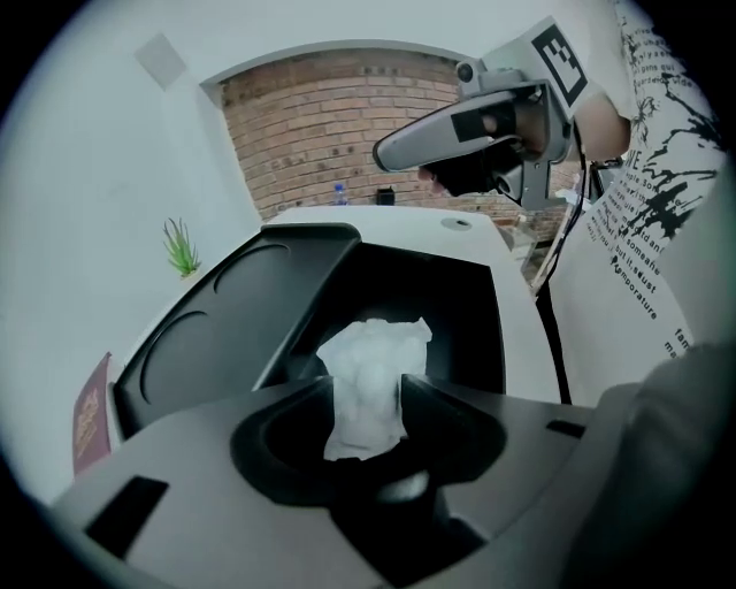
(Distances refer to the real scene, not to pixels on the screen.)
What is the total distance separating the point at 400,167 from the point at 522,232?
175.8 centimetres

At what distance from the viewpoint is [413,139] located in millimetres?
104

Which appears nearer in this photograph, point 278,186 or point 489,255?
point 489,255

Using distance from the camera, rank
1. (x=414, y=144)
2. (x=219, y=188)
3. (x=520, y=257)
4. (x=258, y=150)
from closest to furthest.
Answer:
(x=414, y=144)
(x=219, y=188)
(x=258, y=150)
(x=520, y=257)

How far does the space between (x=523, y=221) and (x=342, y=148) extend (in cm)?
157.0

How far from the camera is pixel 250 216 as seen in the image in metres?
0.96

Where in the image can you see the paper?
(372, 379)

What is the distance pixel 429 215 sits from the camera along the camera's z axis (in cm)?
44.2

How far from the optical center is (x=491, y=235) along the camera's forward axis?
34.3 centimetres

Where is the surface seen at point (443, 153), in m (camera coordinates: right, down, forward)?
(0.057, -0.105, 0.106)

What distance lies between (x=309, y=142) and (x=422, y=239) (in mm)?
1020

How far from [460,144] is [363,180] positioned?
3.718 feet

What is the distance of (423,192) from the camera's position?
1.14m

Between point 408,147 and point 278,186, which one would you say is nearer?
point 408,147

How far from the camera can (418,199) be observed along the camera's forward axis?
1.17 meters

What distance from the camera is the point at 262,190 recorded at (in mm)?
943

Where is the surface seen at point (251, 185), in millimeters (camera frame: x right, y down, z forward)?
(-766, -688, 901)

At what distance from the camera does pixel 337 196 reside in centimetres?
98.6
